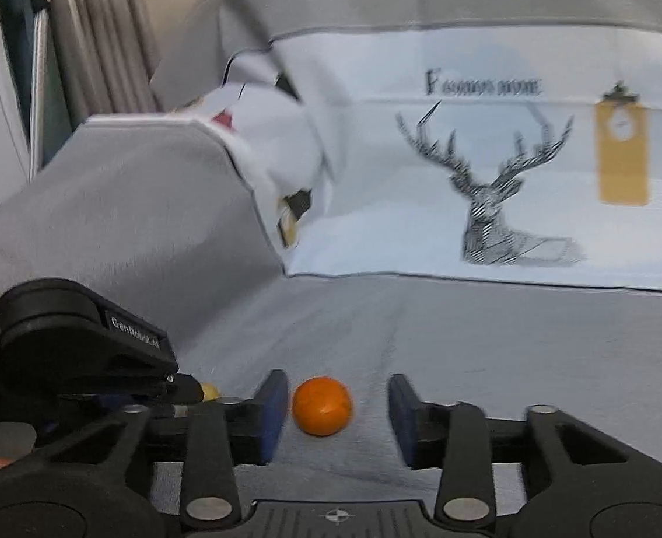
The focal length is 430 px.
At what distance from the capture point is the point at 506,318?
1.096ft

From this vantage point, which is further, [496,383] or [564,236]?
[564,236]

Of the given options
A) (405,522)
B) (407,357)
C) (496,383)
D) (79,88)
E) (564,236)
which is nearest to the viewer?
(405,522)

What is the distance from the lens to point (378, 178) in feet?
1.597

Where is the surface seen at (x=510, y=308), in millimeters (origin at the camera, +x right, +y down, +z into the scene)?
(150, 33, 344)

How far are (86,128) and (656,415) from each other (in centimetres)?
56.7

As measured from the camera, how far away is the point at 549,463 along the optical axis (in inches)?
2.57

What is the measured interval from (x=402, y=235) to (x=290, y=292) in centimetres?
13.8

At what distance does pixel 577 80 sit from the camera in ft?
1.271

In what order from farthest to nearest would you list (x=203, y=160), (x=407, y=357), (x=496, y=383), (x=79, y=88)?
(x=79, y=88) > (x=203, y=160) > (x=407, y=357) > (x=496, y=383)

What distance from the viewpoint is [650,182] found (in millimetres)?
376

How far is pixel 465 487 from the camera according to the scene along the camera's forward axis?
6.2 cm

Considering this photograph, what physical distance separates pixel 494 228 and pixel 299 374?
10.21 inches

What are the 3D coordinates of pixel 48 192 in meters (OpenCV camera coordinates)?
(-0.208, -0.057, 0.269)

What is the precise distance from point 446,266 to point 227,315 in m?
0.211

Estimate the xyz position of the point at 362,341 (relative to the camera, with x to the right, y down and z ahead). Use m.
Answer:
(0.025, 0.057, 0.345)

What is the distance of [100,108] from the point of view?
27.20 inches

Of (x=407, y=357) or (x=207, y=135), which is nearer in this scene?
(x=407, y=357)

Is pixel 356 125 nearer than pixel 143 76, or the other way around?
pixel 356 125

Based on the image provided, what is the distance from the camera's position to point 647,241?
36.7 cm

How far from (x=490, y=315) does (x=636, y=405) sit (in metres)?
0.143

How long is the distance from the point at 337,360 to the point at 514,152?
0.983ft

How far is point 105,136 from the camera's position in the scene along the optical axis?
0.369 m
